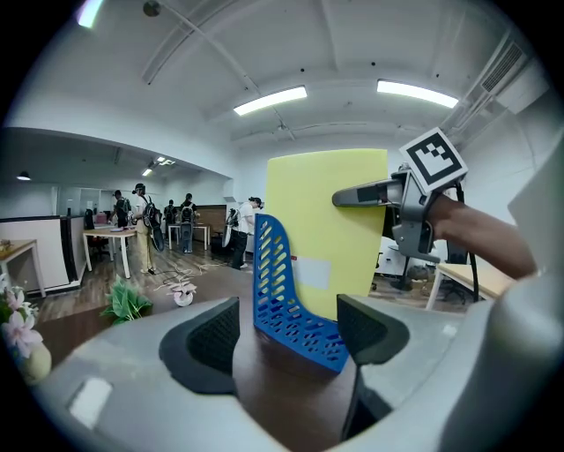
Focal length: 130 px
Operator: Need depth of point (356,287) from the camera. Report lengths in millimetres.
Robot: That's 203 mm.
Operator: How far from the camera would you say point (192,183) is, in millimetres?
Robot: Its depth is about 4012 mm.
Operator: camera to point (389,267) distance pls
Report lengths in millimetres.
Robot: Looks like 2217 mm.
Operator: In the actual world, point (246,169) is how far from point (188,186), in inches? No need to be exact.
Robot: Close to 106 in.
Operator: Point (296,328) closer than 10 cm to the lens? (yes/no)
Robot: no
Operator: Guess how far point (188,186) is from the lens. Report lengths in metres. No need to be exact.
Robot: 4.11 m, roughly.
